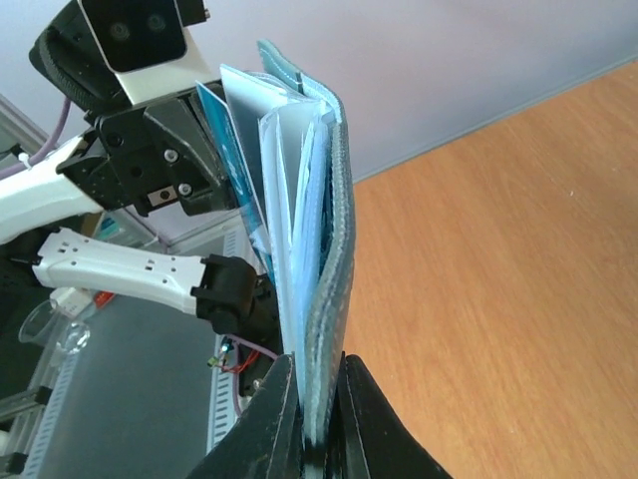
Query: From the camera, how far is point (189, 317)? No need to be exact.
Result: Approximately 69 cm.
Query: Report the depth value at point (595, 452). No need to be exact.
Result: Approximately 35 cm.
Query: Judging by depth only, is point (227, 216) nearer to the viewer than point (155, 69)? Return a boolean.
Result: False
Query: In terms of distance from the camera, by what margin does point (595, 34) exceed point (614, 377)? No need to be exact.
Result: Approximately 27 cm.
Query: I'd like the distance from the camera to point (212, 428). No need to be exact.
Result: Approximately 53 cm.
